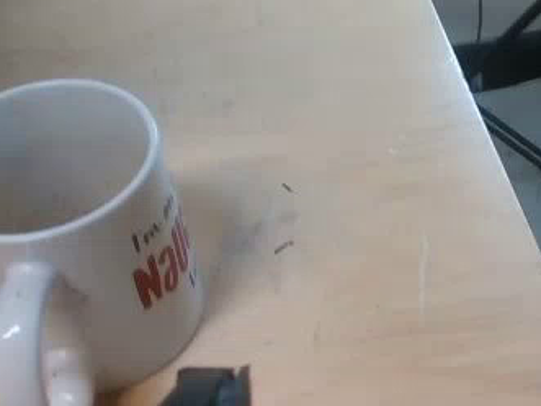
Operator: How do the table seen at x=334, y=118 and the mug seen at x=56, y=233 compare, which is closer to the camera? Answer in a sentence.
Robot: In this photo, of the table seen at x=334, y=118 and the mug seen at x=56, y=233, the one closer to the camera is the mug.
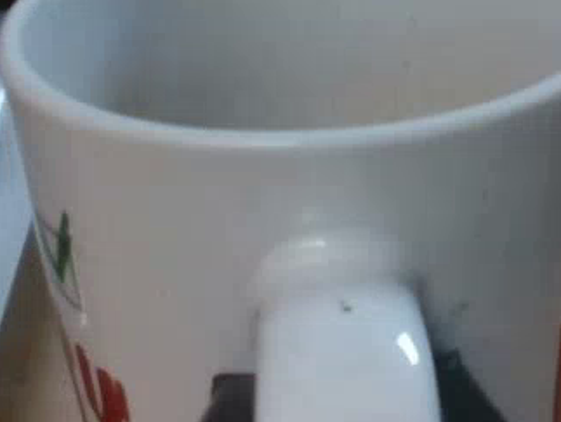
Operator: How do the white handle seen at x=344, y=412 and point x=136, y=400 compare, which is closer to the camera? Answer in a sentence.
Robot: In this photo, of the white handle seen at x=344, y=412 and point x=136, y=400, the one closer to the camera is the white handle seen at x=344, y=412.
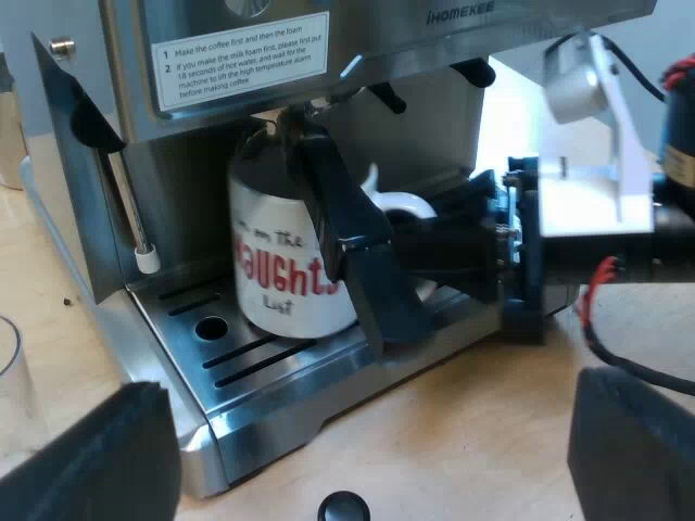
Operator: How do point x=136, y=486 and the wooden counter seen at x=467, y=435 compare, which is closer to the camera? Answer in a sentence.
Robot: In this photo, of point x=136, y=486 and the wooden counter seen at x=467, y=435, the one closer to the camera is point x=136, y=486.
